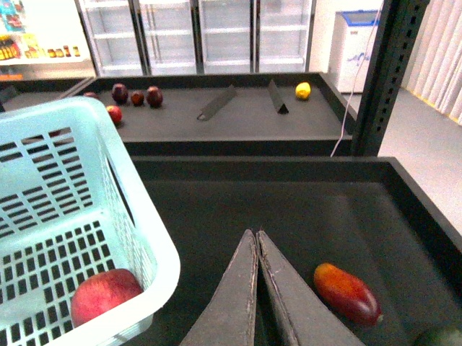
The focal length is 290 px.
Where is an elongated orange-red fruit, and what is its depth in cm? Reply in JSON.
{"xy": [346, 292], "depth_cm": 47.1}
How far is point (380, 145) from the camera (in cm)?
77.3
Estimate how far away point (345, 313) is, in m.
0.465
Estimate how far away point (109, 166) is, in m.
0.324
